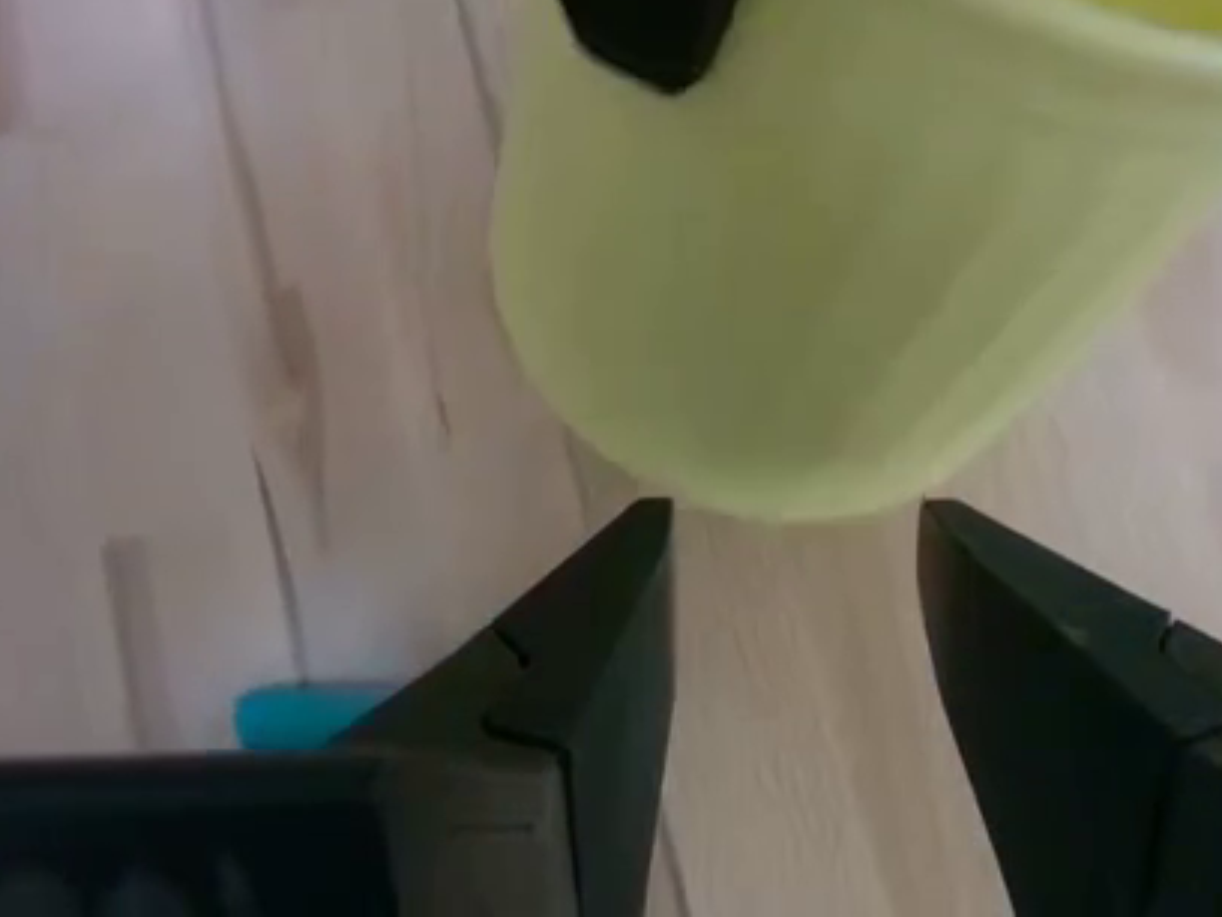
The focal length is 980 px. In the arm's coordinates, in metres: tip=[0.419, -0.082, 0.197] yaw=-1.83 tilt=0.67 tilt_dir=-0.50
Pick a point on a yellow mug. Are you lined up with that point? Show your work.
Yellow mug: at (825, 247)
Spot straight below the gripper: (725, 577)
Offset right in the image ~ -0.008 m, after correcting for the viewing angle (in raw pixels, the point is right of the landing spot)
Offset up in the image ~ 0.022 m
Image right, in the arm's axes = (cos(yaw), sin(yaw)) = (cos(-1.83), sin(-1.83)) = (-0.256, -0.967)
Image up, in the arm's axes = (-sin(yaw), cos(yaw)) = (0.967, -0.256)
Move = offset right * image right + offset up * image up = -0.008 * (-0.256, -0.967) + 0.022 * (0.967, -0.256) = (0.023, 0.002) m
New position = tip + move = (0.419, -0.082) + (0.023, 0.002) = (0.442, -0.080) m
Distance to move = sqrt(0.023**2 + 0.002**2) = 0.023 m
Lined up (within 0.02 m)? 0.023 >= 0.02, so no
